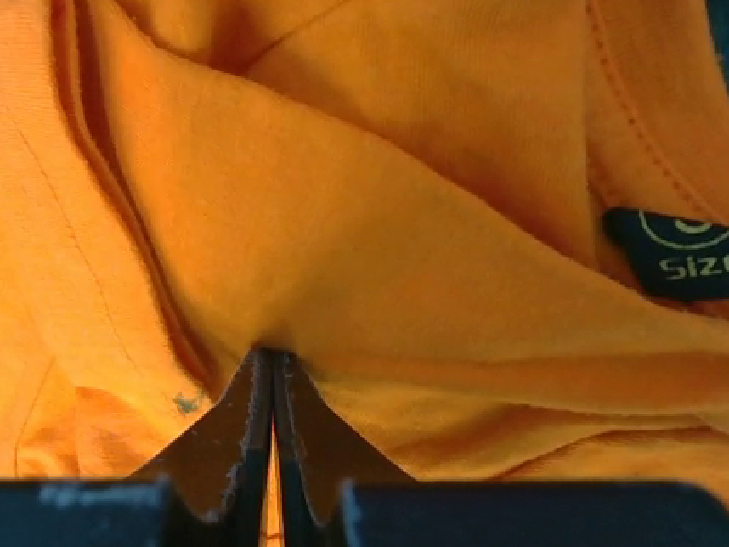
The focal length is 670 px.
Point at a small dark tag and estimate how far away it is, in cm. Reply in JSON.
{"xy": [685, 260], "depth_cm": 10.8}
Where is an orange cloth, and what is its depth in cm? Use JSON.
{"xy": [187, 116], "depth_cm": 12.1}
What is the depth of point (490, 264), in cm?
11.4
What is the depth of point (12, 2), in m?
0.120
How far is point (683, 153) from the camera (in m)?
0.102
